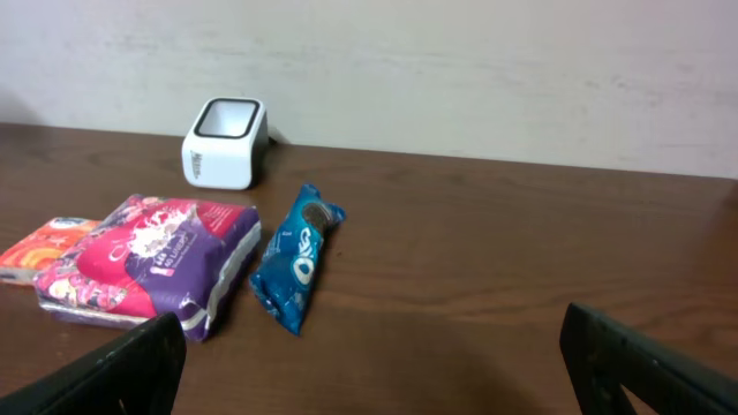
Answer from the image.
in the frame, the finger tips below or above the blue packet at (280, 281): below
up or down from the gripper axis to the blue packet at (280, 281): down
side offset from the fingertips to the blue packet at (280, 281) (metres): left by 0.07
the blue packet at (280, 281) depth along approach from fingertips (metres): 0.17
